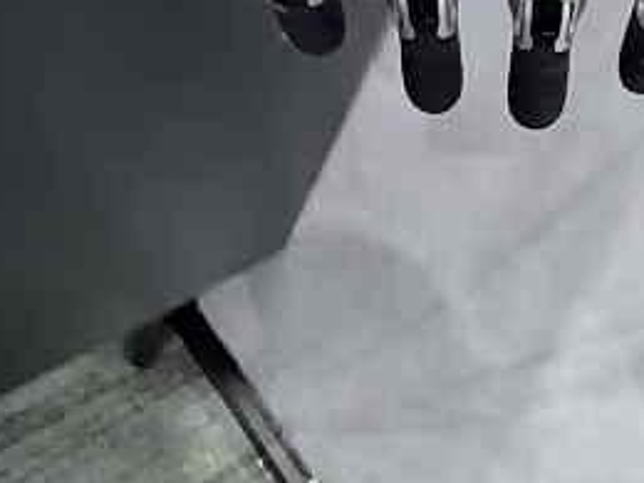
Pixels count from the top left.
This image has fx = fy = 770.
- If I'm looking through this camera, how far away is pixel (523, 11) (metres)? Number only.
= 0.149
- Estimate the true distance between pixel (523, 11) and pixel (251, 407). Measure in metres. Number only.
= 0.594
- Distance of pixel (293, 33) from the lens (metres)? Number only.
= 0.173
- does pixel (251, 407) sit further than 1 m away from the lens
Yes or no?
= No
